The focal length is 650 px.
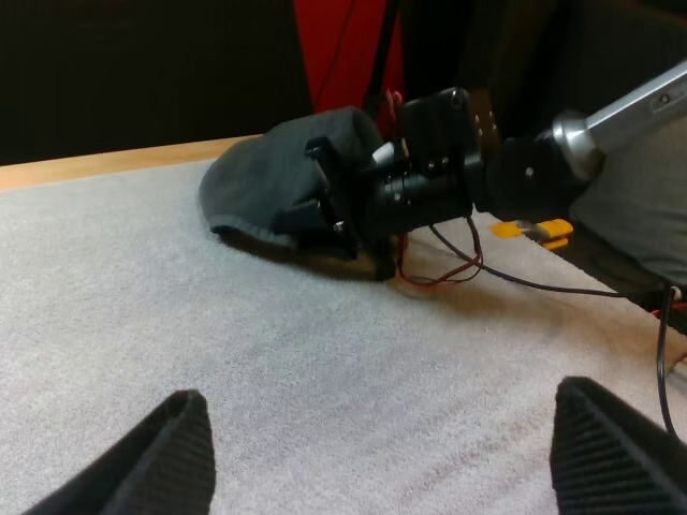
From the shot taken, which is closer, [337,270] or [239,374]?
[239,374]

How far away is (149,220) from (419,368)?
0.323m

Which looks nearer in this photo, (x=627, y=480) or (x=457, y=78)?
(x=627, y=480)

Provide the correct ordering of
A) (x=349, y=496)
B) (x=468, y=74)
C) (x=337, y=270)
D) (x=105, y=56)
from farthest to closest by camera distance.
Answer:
1. (x=468, y=74)
2. (x=105, y=56)
3. (x=337, y=270)
4. (x=349, y=496)

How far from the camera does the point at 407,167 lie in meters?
0.557

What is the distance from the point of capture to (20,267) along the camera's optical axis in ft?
1.866

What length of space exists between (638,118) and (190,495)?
0.466 meters

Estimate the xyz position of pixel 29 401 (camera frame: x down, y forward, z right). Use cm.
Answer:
(9.0, 44.9, -22.4)

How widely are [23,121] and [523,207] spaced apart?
0.920 metres

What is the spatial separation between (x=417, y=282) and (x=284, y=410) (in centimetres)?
22.5

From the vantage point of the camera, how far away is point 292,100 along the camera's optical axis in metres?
1.393

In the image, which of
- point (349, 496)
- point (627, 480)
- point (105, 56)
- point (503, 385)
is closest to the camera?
point (627, 480)

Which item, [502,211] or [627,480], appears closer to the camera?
[627,480]

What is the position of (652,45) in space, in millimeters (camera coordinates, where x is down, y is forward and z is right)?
(-426, 1254, 560)

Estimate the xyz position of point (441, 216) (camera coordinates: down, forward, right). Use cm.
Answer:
(-4.5, 55.7, 7.1)

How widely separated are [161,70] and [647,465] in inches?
49.27

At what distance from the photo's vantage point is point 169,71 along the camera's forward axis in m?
1.212

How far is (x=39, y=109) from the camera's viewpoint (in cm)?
110.6

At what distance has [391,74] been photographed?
1440 mm

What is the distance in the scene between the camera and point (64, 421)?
44.1cm

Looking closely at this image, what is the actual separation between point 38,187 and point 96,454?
0.371m

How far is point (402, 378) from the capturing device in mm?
529

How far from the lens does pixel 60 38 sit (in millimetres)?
1071
